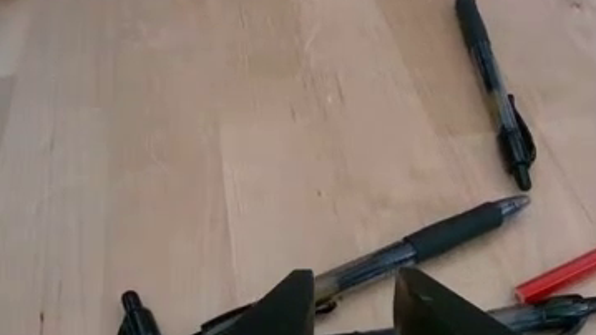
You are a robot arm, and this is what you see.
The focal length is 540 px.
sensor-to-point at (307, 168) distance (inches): 8.8
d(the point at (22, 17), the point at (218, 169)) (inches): 6.1
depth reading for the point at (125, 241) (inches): 7.9
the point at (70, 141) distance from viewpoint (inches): 9.2
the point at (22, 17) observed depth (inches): 11.5
